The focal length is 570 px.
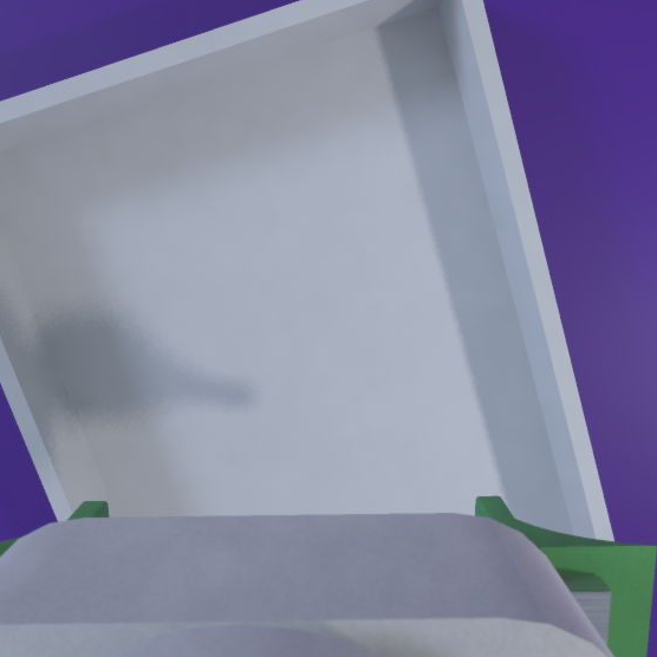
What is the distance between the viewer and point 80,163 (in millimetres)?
209

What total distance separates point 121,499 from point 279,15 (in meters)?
0.188

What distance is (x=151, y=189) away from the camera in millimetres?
210

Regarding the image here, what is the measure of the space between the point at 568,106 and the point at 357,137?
0.256 ft

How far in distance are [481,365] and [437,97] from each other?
0.331 feet

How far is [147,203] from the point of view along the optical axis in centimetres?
21.1

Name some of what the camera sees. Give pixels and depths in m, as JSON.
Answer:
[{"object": "tray", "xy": [288, 278], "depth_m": 0.215}]

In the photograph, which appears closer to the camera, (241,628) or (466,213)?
(241,628)

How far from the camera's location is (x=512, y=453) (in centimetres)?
22.6

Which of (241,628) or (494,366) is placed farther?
(494,366)

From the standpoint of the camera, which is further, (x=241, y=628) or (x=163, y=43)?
(x=163, y=43)

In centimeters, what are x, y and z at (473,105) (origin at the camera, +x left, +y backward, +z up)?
(-4.9, -19.4, 7.6)

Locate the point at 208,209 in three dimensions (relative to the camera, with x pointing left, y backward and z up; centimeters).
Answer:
(4.5, -21.1, 4.4)

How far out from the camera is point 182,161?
209 mm

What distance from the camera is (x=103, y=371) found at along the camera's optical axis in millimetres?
222

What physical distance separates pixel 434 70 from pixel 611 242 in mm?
92

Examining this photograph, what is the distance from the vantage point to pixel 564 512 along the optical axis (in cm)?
23.1

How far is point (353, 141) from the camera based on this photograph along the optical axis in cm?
20.7
